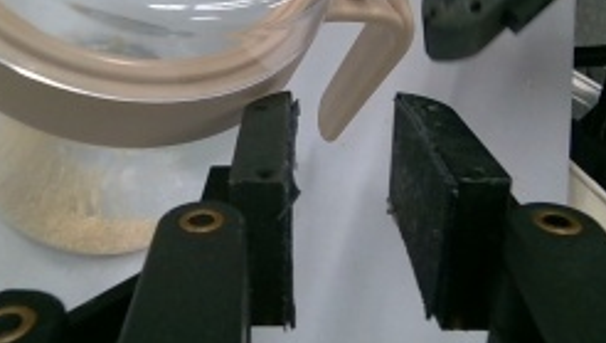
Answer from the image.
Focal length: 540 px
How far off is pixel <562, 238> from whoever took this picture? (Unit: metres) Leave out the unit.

0.069

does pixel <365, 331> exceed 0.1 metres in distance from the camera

Yes

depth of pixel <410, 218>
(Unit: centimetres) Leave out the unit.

9.5

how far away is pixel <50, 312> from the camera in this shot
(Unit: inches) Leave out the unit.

2.3

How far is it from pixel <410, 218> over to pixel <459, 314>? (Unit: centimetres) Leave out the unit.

1.9

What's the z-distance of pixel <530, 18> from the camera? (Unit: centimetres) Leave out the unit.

13.9

